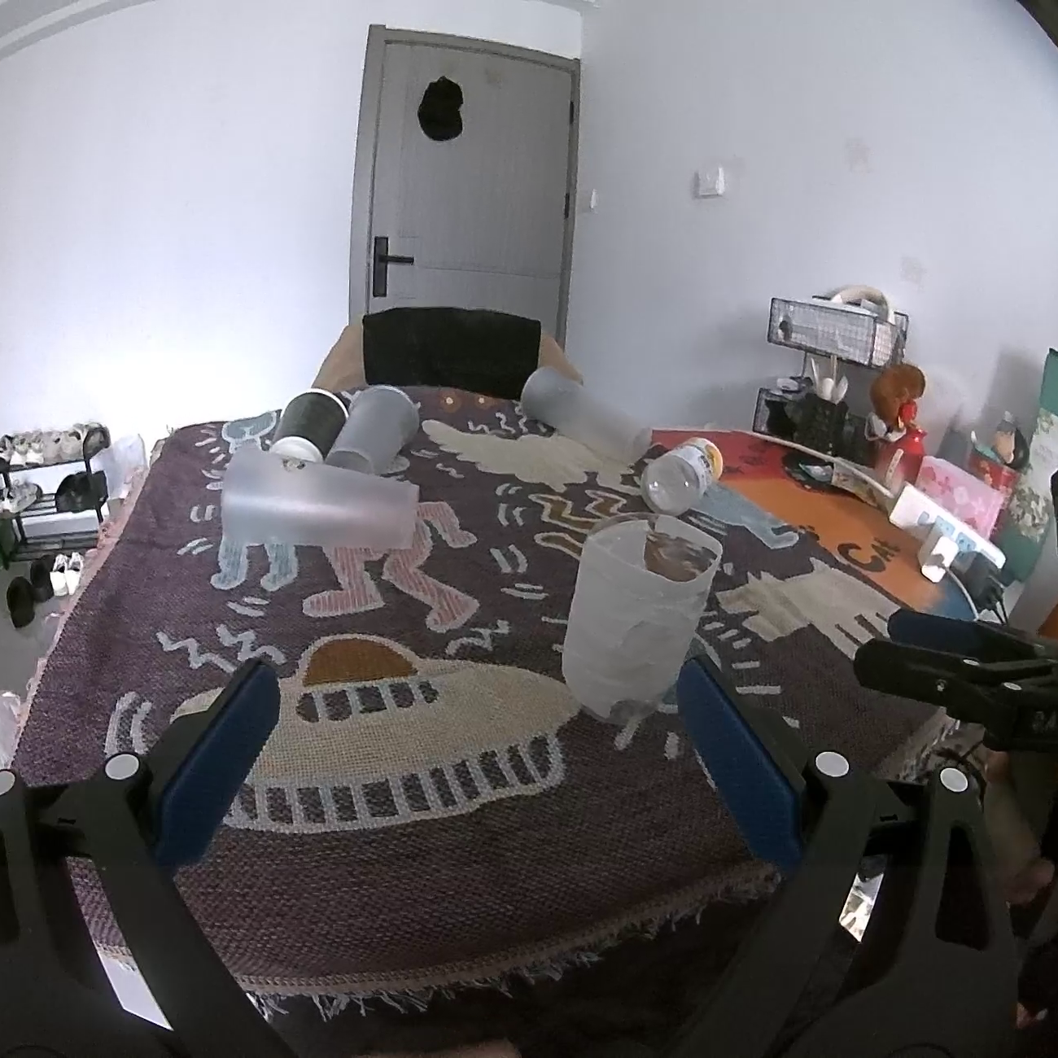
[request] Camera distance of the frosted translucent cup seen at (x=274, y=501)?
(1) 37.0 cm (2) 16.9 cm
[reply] (1) 37.0 cm
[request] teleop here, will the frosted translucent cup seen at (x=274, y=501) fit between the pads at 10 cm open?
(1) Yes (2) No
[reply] (1) Yes
